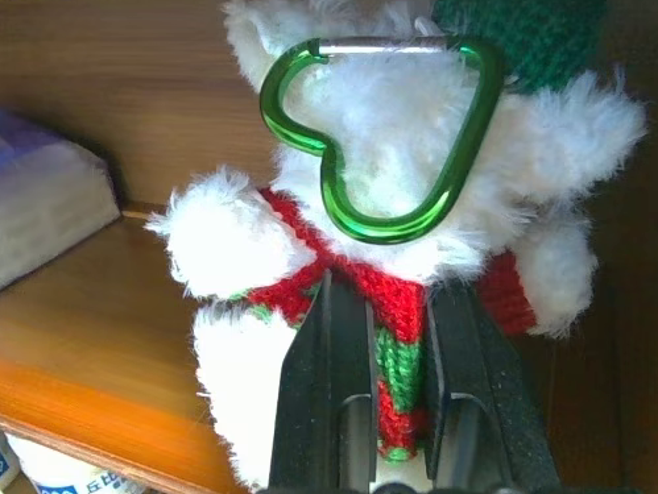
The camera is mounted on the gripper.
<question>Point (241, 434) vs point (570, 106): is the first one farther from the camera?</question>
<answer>yes</answer>
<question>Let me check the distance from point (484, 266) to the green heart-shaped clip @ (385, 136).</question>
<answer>Close to 3.0 centimetres.</answer>
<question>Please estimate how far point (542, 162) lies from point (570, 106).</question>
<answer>I get 1.0 centimetres.</answer>
